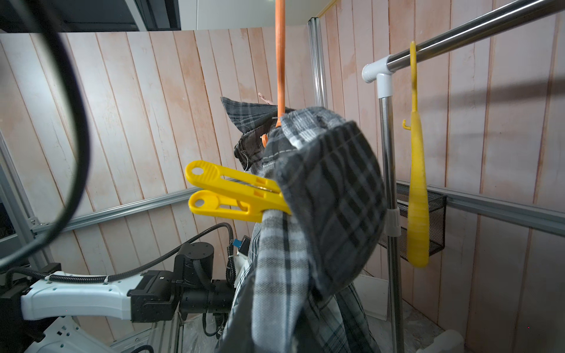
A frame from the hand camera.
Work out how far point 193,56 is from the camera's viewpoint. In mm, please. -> Somewhere near 667 mm.
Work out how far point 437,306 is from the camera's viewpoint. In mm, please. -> Somewhere near 595 mm.
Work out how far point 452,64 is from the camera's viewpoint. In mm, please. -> Somewhere near 446 mm.
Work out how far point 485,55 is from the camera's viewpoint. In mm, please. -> Somewhere near 399 mm.
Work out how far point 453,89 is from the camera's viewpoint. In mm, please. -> Somewhere near 454 mm.
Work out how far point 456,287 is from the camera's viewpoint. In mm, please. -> Somewhere near 538 mm.
